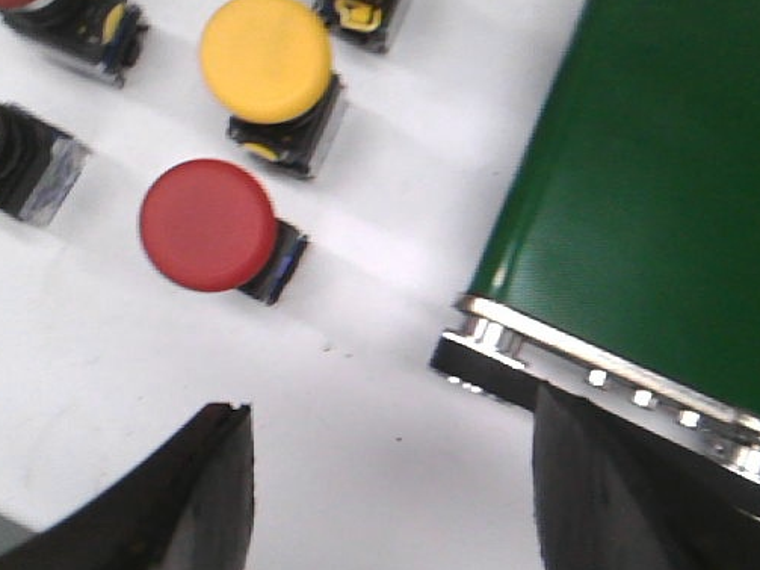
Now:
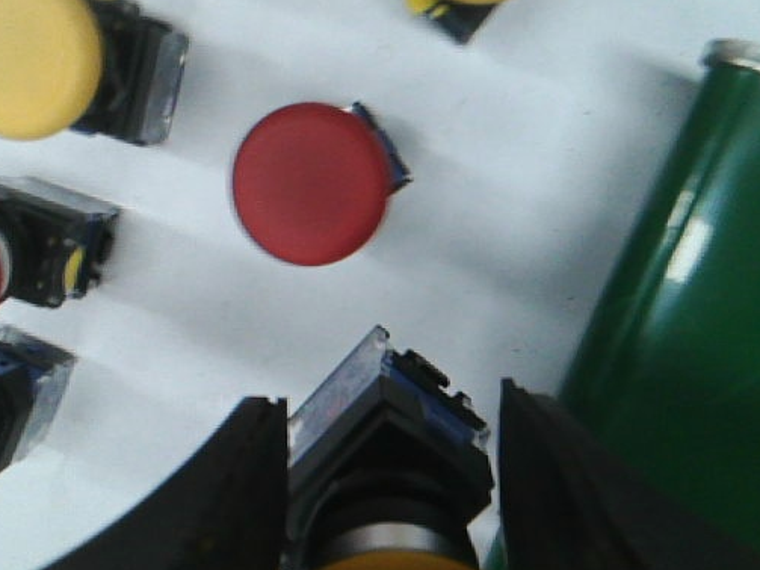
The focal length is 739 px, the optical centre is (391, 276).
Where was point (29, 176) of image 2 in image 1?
out of view
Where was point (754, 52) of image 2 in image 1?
out of view
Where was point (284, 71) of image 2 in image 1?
out of view
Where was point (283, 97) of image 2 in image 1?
out of view
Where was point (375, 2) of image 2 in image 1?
out of view
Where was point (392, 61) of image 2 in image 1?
out of view
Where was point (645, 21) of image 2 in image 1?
out of view
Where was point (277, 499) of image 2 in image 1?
on the gripper
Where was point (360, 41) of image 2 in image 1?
out of view
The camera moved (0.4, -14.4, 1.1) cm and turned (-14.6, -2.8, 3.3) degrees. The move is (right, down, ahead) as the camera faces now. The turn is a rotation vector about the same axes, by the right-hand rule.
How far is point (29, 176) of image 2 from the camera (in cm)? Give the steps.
In image 1: out of view, so can't triangulate
Estimated depth: about 25.2 cm
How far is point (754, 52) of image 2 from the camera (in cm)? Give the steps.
In image 1: out of view, so can't triangulate
Estimated depth: about 16.8 cm
